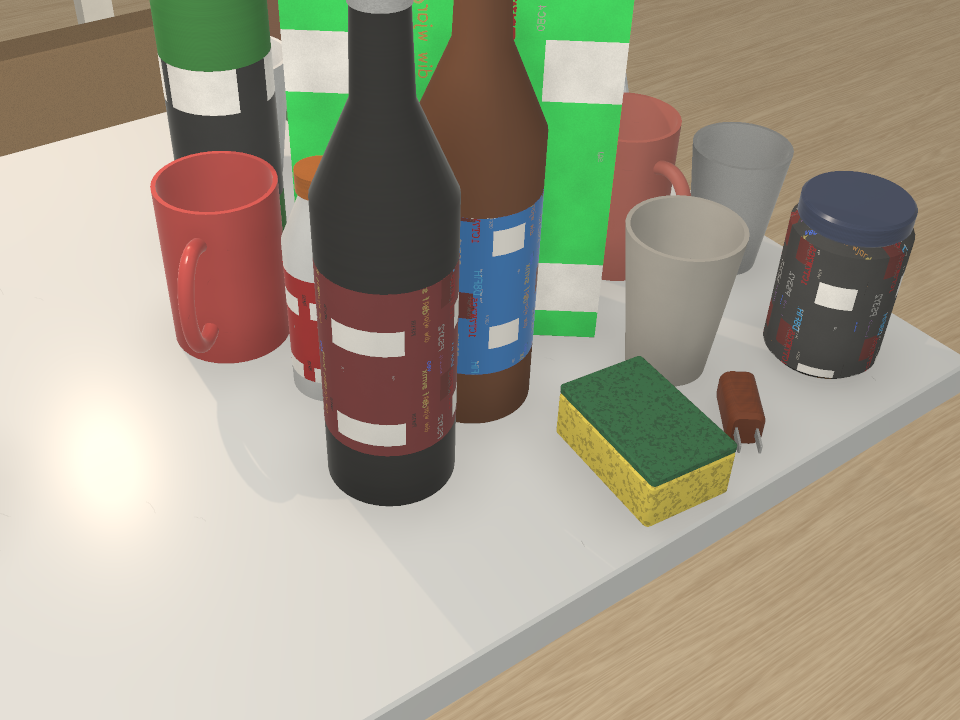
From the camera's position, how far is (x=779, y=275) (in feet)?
2.453

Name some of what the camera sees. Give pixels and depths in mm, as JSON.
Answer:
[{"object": "mug", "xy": [222, 254], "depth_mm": 701}, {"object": "sponge", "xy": [645, 440], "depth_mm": 651}]

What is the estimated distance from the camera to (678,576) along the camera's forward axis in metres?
1.787

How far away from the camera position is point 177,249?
2.311 feet

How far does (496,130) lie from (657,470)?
0.672ft

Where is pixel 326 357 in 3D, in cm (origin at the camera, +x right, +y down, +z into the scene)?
(-8.2, -0.1, 61.2)

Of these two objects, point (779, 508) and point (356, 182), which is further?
point (779, 508)

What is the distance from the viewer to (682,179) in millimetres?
772

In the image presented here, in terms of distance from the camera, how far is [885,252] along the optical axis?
69.5 cm

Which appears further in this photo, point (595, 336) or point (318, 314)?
point (595, 336)

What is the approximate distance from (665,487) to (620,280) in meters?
0.243

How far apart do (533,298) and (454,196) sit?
0.455 ft

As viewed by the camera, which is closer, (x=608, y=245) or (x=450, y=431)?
(x=450, y=431)

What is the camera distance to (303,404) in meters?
0.725

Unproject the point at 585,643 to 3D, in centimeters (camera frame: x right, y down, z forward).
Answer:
(15.5, 41.7, 168.3)

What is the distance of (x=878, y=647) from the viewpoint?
5.555 feet

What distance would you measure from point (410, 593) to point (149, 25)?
1871 millimetres

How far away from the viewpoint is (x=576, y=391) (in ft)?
2.240
